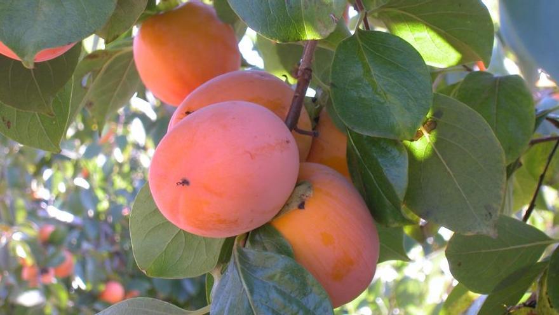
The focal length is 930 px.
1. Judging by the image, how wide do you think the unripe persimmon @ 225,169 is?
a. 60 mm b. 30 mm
a
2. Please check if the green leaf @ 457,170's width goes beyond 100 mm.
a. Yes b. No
b
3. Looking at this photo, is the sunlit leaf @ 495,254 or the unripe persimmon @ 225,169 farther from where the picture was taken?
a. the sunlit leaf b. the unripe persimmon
a
